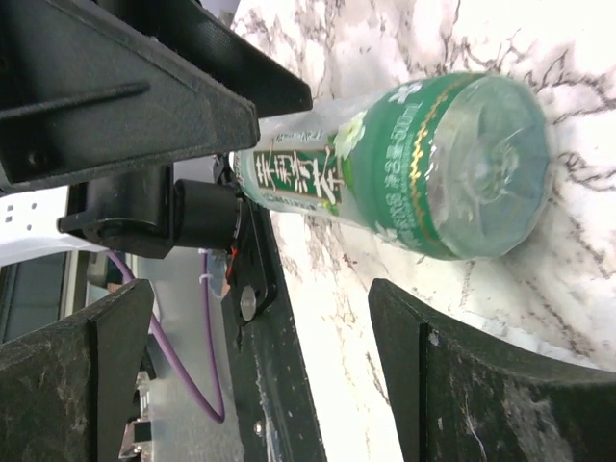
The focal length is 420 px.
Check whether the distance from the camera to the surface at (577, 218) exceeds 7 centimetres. Yes
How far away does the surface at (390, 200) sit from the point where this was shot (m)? Approximately 0.138 metres.
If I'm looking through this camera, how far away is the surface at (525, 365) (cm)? I'd estimate 7.3 centimetres.
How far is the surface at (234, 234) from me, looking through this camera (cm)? 37.5 centimetres.
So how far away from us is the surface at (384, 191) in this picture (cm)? I'd say 13.9 centimetres.
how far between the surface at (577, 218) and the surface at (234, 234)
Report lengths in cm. I'd say 27.7 centimetres.
